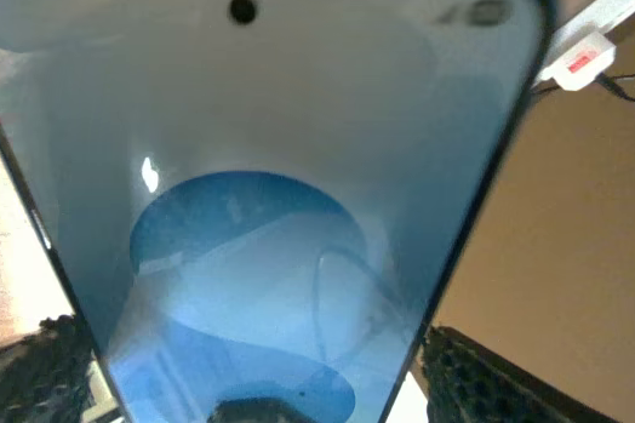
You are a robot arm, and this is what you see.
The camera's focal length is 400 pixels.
Prompt: Q: Based on the wrist camera image, which vertical direction must the end effector shift to point directly at the phone?
Response: up

Prompt: side-to-side offset of the phone from fingertips
I need it in m.
Response: left by 0.001 m

Prompt: Estimate the camera's range to the phone. I need it in m.
Response: 0.063 m

